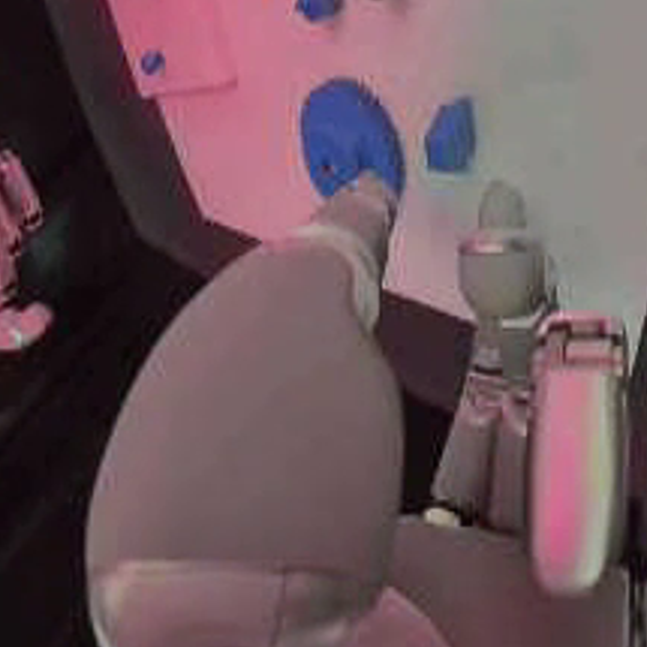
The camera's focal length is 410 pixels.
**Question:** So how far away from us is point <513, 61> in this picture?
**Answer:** ~12.1 cm

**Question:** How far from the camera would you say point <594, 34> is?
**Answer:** ~9.5 cm

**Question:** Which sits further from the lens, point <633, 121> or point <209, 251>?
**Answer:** point <209, 251>

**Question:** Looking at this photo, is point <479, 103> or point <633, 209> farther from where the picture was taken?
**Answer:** point <479, 103>

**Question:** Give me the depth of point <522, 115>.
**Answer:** ~13.1 cm

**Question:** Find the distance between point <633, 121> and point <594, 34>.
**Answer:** ~2.8 cm

